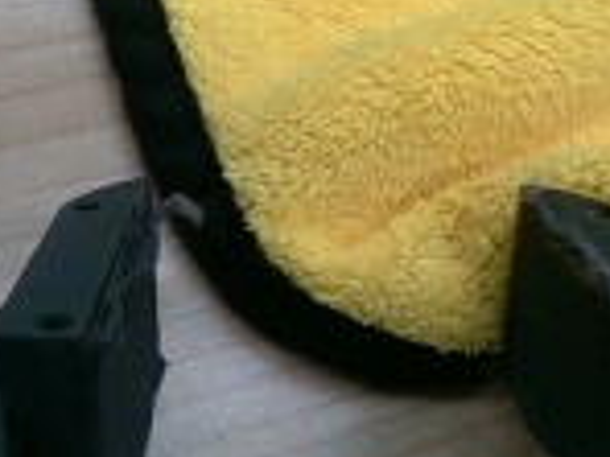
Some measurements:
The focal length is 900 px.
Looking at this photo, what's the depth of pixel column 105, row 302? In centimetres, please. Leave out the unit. 7.6
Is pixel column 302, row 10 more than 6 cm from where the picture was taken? yes
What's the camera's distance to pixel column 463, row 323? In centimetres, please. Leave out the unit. 10.2
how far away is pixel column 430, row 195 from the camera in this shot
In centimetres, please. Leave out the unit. 11.0
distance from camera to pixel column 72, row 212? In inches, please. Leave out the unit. 3.5
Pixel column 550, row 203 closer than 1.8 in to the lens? no
